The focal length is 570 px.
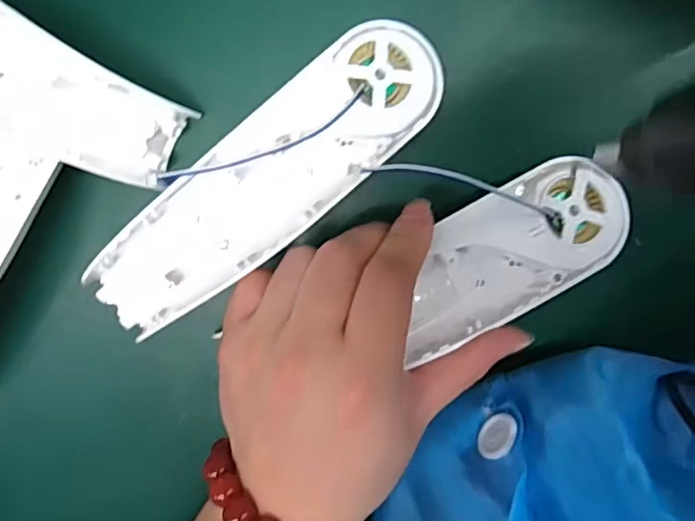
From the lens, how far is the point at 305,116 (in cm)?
23.7

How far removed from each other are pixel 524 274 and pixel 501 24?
115mm

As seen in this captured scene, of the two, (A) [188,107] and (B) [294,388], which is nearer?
(B) [294,388]

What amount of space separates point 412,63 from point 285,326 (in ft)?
0.402

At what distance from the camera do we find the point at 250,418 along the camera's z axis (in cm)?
23.2

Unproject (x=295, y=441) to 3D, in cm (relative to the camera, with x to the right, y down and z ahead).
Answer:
(-2.0, 7.0, 22.1)

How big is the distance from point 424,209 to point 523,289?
0.063m

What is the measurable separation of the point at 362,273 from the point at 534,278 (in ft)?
0.301

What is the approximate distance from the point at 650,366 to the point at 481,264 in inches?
3.80

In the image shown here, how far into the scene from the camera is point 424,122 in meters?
0.252

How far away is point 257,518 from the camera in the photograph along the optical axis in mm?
230

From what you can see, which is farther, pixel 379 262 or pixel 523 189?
pixel 523 189

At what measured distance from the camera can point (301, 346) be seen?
0.706ft

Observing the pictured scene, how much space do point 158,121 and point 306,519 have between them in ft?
0.611

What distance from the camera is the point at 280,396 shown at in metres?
0.219

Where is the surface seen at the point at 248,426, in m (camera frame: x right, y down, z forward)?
(-0.041, 0.069, 0.235)

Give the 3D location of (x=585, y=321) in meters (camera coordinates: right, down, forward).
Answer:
(0.112, 0.029, 0.280)

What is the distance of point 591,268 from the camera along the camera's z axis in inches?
9.96

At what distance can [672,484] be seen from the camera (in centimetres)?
21.6

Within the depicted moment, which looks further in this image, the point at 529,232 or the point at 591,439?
the point at 529,232

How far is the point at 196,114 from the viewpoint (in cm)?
27.1
